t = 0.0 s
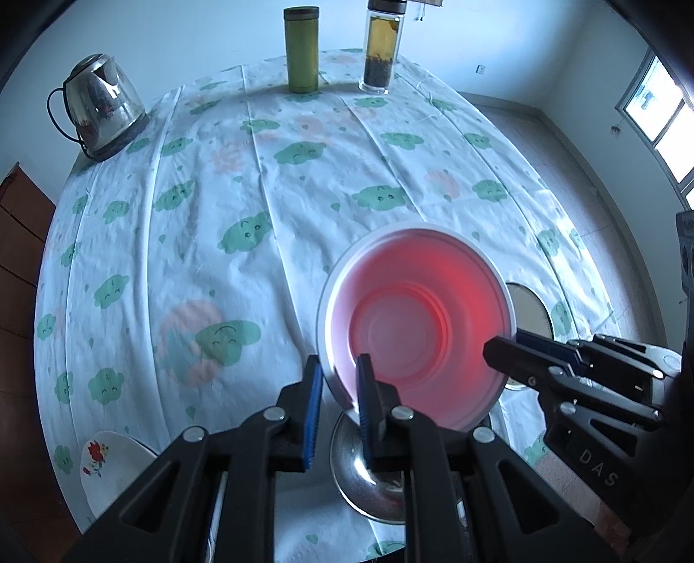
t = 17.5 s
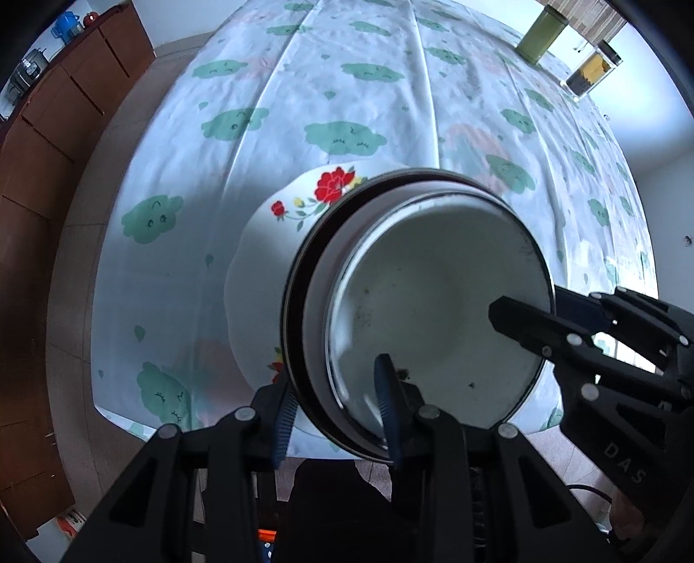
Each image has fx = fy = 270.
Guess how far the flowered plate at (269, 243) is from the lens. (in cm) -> 14.8cm
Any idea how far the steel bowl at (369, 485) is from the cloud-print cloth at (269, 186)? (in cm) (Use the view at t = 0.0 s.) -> 33.1cm
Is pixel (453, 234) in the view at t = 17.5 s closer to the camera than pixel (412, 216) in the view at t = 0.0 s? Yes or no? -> yes
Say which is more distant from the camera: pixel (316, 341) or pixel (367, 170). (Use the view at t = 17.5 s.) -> pixel (367, 170)
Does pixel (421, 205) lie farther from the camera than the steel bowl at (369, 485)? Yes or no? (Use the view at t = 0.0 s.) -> yes
